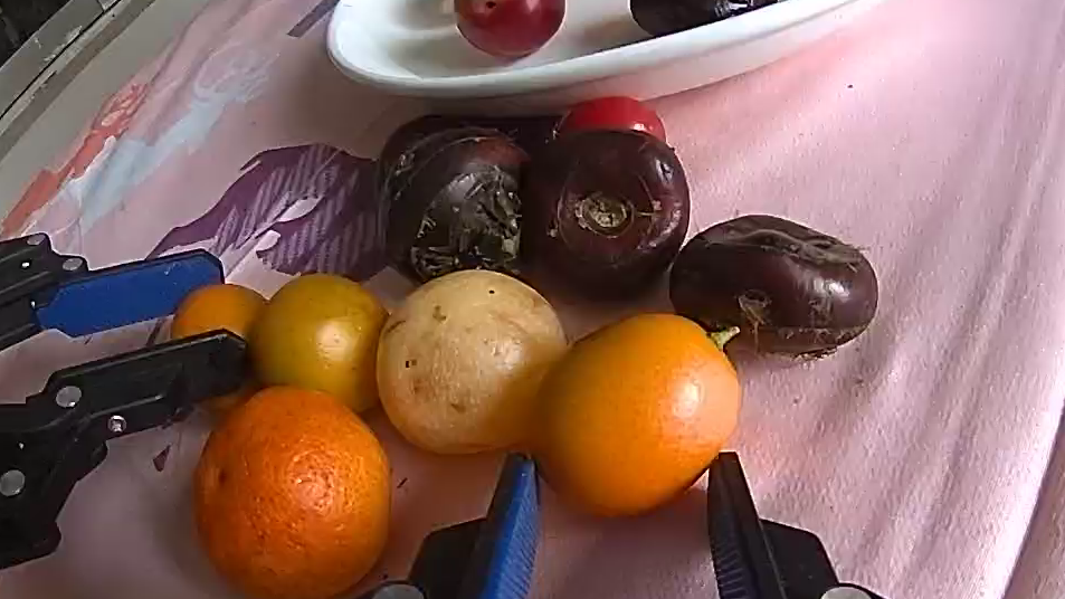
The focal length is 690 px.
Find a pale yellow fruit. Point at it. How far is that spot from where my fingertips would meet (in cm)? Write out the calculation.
Where the fingertips would meet: at (630, 490), depth ≈ 12.9 cm
Pale yellow fruit: at (467, 352), depth ≈ 13.4 cm
Ahead = object depth − fingertip depth = 13.4 − 12.9 = 0.5 cm
Right of the fingertips ≈ -3.2 cm
Down from the fingertips ≈ -2.6 cm
Straight-line distance = √(ahead² + right² + down²) = √(0.5² + (-3.2)² + (-2.6)²) = 4.2 cm
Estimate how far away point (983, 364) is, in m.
0.127
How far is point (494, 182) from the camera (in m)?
0.163
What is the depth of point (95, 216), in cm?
30.4
